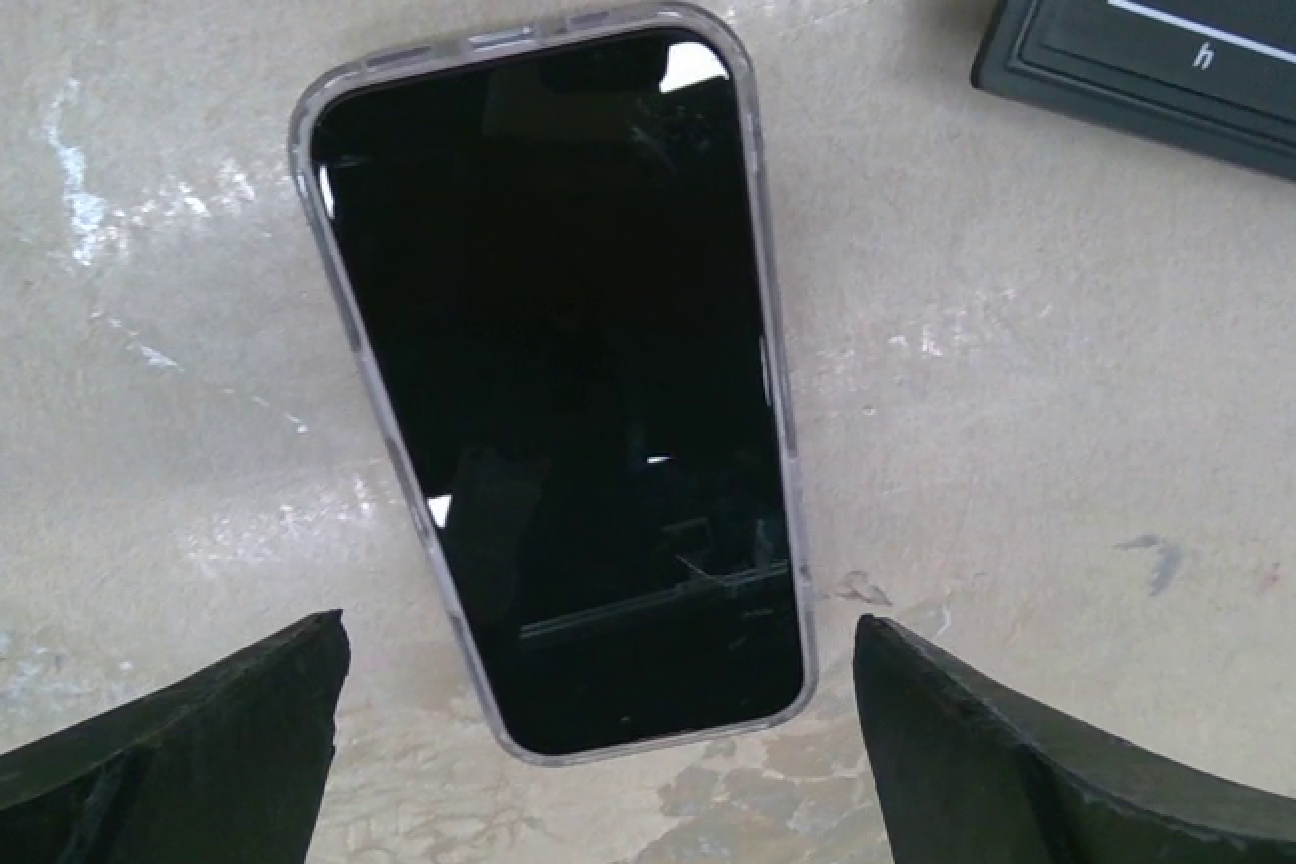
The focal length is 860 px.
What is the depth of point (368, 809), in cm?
22.3
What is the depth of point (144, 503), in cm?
17.5
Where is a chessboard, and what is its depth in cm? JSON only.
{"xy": [1225, 82], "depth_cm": 12.8}
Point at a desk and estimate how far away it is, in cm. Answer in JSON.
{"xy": [1085, 499], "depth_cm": 18.9}
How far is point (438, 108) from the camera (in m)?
0.14
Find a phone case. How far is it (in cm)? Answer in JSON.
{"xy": [312, 124], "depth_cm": 13.6}
